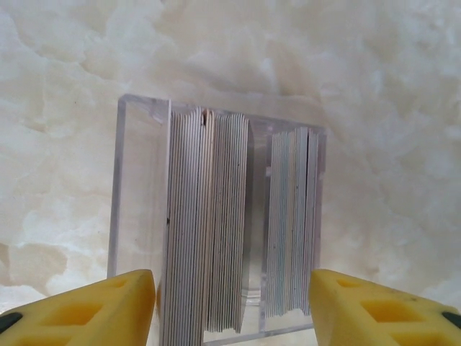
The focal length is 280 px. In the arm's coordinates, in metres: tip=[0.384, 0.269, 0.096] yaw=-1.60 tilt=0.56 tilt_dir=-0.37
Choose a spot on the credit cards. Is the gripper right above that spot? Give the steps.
Credit cards: at (205, 231)
Where the gripper would land: (224, 272)
Error right in the picture ≈ -0.007 m
Error up in the picture ≈ 0.017 m
Picture right, in the arm's axes = (cos(yaw), sin(yaw)) = (cos(-1.60), sin(-1.60)) = (-0.029, -1.000)
Picture up, in the arm's axes = (-sin(yaw), cos(yaw)) = (1.000, -0.029)
Move = error right × picture right + error up × picture up = -0.007 × (-0.029, -1.000) + 0.017 × (1.000, -0.029) = (0.017, 0.007) m
New position = tip + move = (0.384, 0.269) + (0.017, 0.007) = (0.401, 0.276) m
Length of the move = √(0.017² + 0.007²) = 0.018 m
Lined up (within 0.02 m)? 0.018 < 0.02, so yes
